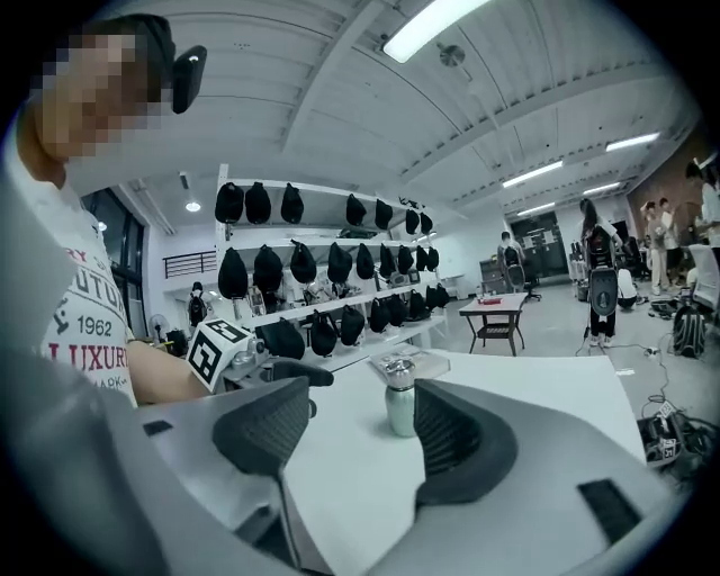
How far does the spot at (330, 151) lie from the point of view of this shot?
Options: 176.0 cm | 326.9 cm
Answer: 176.0 cm
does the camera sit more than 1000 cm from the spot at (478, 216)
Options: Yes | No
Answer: No
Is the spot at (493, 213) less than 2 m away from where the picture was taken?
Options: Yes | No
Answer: No
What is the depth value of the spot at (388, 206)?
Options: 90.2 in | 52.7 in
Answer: 52.7 in
